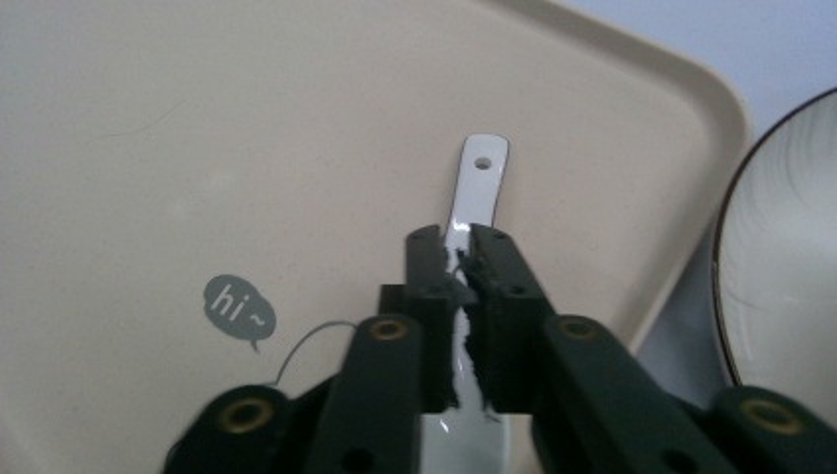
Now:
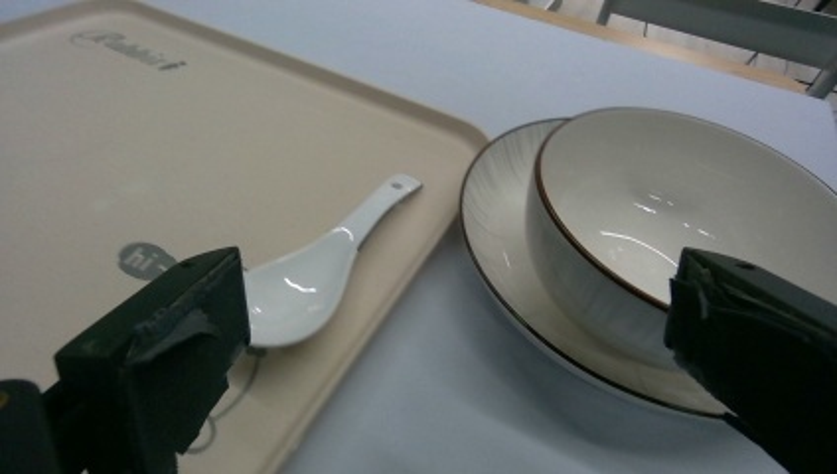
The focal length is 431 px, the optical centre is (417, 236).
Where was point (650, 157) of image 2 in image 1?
out of view
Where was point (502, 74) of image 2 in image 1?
out of view
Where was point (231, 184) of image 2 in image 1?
[337, 178]
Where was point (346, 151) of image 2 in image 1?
[496, 116]
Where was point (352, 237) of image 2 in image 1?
hidden
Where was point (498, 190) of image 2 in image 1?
[762, 218]
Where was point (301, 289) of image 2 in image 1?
hidden
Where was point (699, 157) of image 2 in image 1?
out of view
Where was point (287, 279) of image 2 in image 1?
hidden
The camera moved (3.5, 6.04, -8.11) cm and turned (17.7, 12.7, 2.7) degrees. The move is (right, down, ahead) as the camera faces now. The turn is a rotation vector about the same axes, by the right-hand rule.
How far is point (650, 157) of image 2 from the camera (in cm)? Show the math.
Match in image 1: out of view, so can't triangulate
Depth by eye ~ 19.0 cm
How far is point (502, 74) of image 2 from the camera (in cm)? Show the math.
Match in image 1: out of view, so can't triangulate
Depth by eye ~ 36.2 cm
